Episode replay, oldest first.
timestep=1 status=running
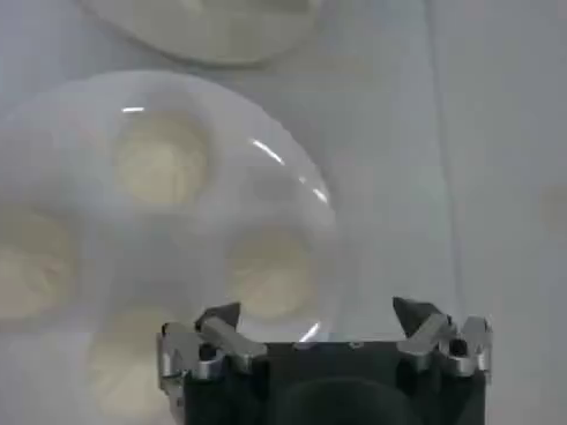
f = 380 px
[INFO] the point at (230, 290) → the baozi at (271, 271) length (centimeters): 4.2
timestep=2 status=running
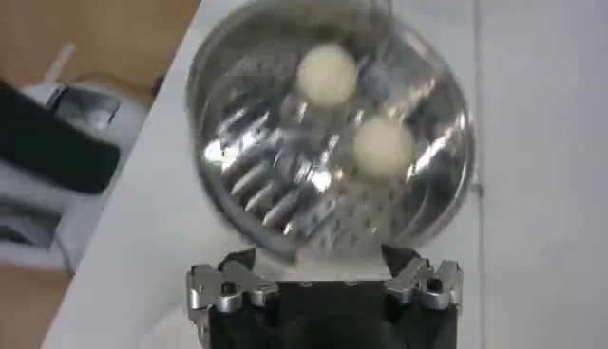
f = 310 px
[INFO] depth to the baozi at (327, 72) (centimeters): 35.3
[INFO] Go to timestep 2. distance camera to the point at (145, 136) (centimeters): 48.3
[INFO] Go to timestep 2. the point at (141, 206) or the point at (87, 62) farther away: point at (87, 62)
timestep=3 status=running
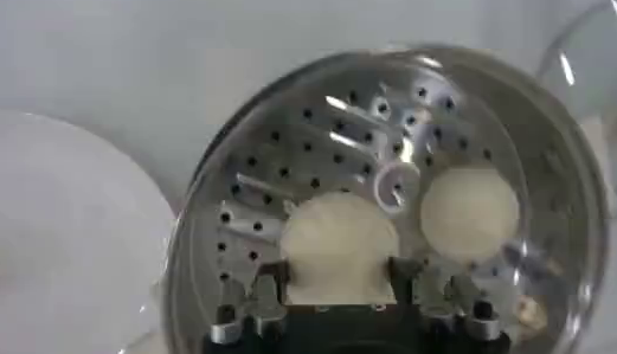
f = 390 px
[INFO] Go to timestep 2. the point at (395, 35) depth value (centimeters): 36.4
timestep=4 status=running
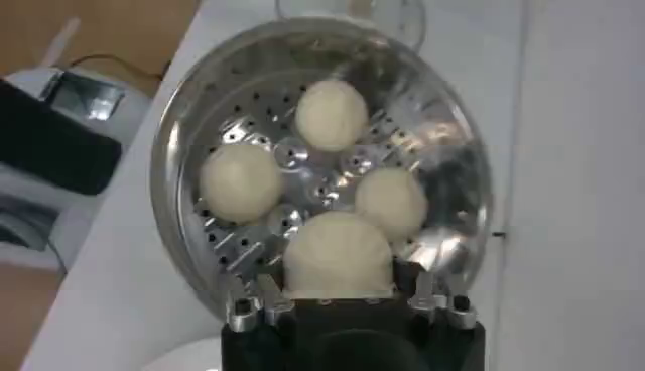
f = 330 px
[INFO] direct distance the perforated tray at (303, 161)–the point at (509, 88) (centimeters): 48.4
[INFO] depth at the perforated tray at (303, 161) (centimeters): 34.6
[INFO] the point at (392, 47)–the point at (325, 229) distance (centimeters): 21.4
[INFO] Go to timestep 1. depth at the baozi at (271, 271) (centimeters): 35.4
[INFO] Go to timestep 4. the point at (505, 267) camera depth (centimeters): 51.6
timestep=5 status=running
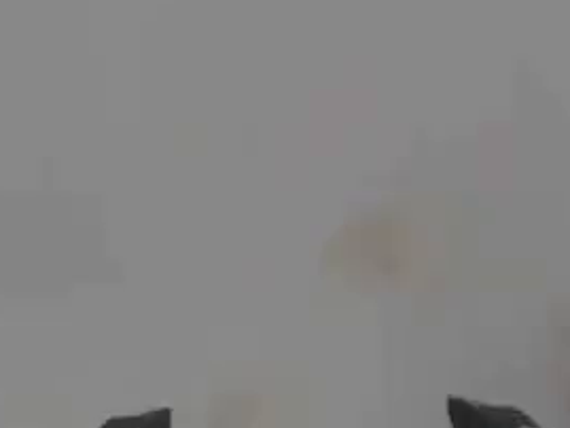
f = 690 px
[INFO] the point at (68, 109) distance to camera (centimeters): 71.0
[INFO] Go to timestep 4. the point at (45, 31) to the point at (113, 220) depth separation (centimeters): 77.5
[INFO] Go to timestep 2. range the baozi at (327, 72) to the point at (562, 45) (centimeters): 60.5
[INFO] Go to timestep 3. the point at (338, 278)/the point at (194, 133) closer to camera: point at (338, 278)
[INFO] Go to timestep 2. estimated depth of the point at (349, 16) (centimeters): 37.0
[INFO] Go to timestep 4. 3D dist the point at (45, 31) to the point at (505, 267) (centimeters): 165.3
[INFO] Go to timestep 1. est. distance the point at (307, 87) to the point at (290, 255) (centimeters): 19.1
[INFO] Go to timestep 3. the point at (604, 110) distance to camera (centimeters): 47.7
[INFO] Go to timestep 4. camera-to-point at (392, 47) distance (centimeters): 32.1
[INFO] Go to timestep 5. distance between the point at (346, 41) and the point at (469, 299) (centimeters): 31.8
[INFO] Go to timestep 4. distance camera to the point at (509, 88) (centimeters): 61.3
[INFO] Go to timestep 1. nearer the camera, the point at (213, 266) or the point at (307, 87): point at (213, 266)
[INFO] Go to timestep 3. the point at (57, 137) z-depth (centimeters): 37.1
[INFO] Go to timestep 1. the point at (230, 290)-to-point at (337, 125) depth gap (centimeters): 8.6
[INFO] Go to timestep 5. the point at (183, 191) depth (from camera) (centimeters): 72.9
